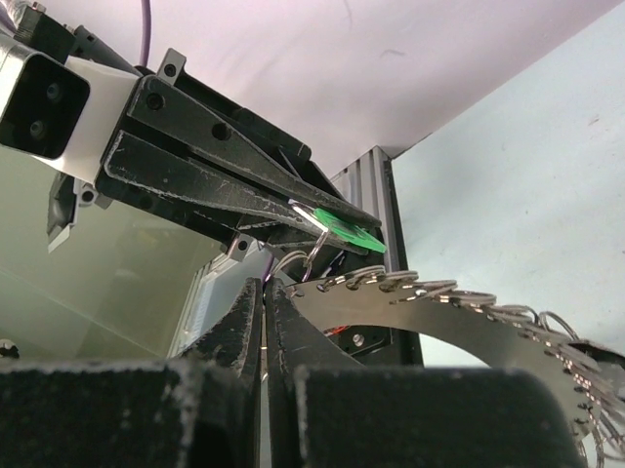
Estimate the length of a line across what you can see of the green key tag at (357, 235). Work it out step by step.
Real size ≈ 3.3 cm
Endpoints: (314, 215), (385, 249)
Size in the image = √((385 − 314)² + (249 − 215)²) = 79 px
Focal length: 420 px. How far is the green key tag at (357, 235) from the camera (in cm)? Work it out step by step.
Distance = focal length × real size / size in the image = 420 × 3.3 / 79 = 17.5 cm
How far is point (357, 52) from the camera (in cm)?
66.0
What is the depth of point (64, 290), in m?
1.520
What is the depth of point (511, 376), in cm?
3.4
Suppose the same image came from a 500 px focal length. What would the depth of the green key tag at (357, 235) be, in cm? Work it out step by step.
Distance = focal length × real size / size in the image = 500 × 3.3 / 79 = 20.9 cm
